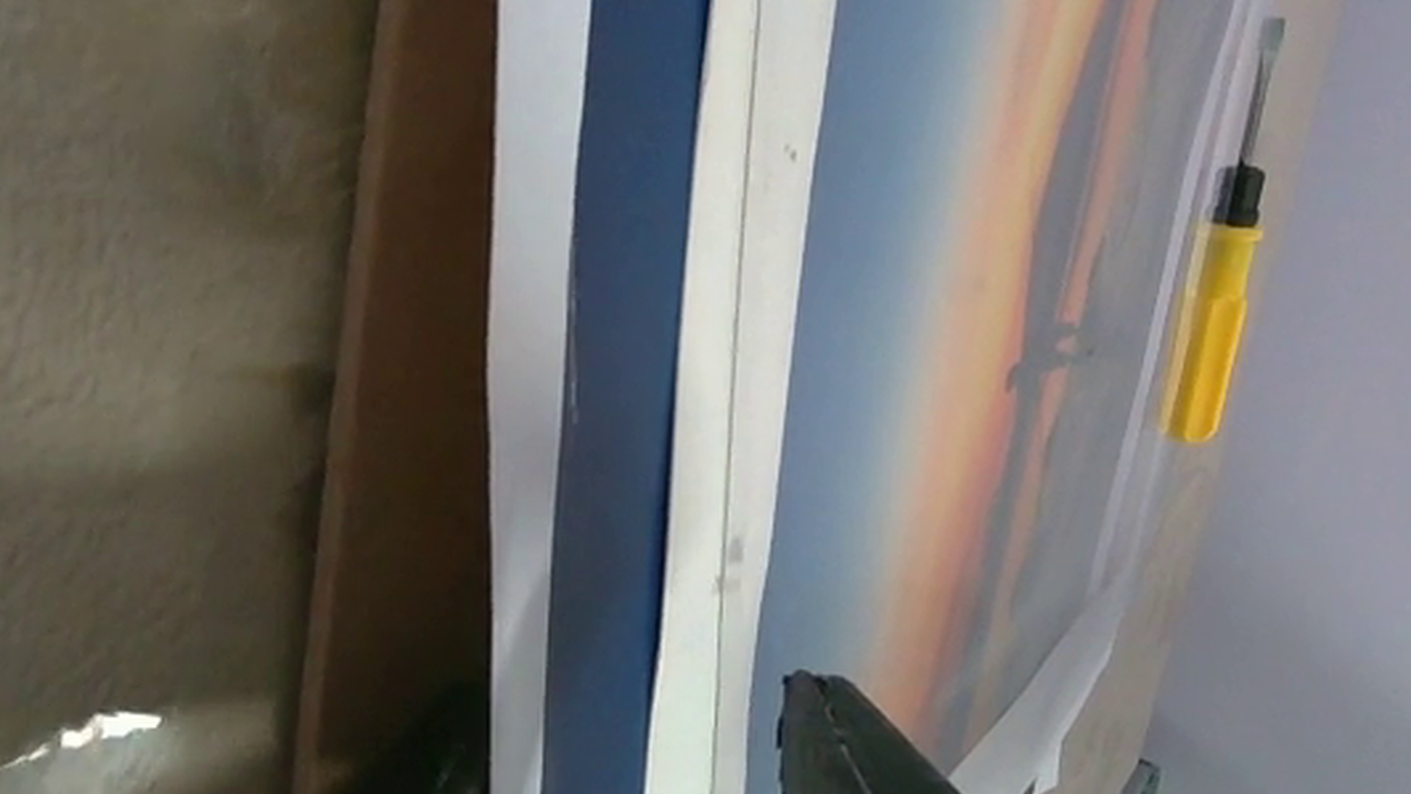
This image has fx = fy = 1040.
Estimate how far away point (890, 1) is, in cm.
12.7
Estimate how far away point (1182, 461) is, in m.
0.441
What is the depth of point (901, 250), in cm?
14.8
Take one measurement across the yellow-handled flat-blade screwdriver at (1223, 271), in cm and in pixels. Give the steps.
Real size ≈ 16.1 cm
Edges: (1187, 441), (1277, 20)
Size in the image = sqrt((1277 - 1187)^2 + (441 - 20)^2) = 431 px
